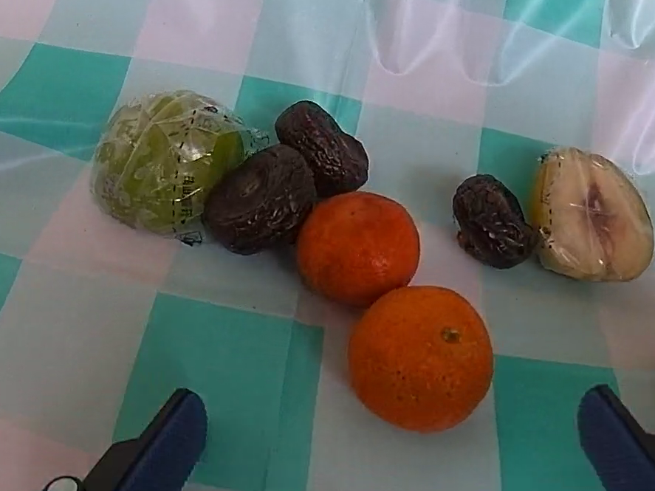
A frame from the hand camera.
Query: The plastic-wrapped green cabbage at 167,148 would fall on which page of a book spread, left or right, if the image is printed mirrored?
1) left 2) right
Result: 2
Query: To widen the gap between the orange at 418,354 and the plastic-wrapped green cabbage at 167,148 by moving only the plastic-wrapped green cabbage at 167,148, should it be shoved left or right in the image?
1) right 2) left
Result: 2
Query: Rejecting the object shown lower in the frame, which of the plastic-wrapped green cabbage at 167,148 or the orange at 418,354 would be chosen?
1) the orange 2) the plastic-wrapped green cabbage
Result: 2
